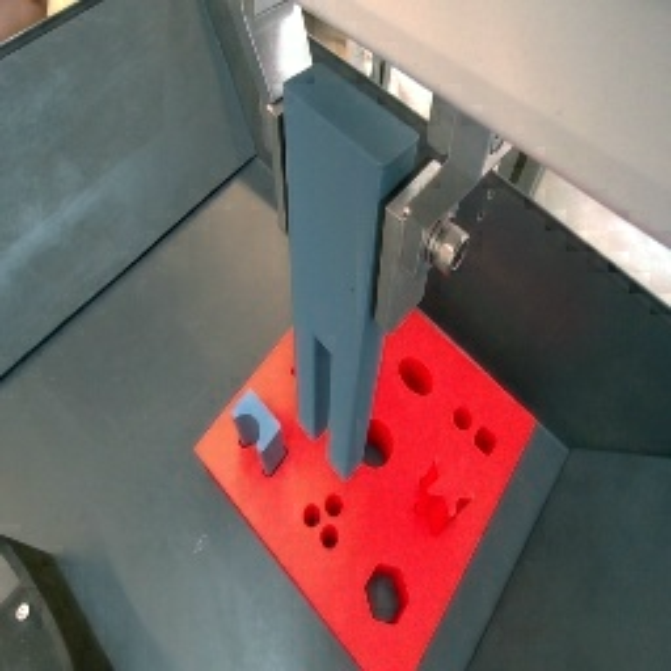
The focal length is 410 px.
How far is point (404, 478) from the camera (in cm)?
36.7
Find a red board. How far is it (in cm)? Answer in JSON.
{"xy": [452, 441], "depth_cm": 38.1}
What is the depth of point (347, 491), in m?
0.362
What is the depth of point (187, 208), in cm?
54.5
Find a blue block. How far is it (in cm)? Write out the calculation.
Pixel: (255, 425)
Edge pixels: (238, 405), (283, 460)
Size in pixels = sqrt((283 - 238)^2 + (460 - 405)^2) = 71 px
Actual size ≈ 5.7 cm
Distance = focal length * actual size / size in pixels = 410 * 5.7 / 71 = 32.9 cm
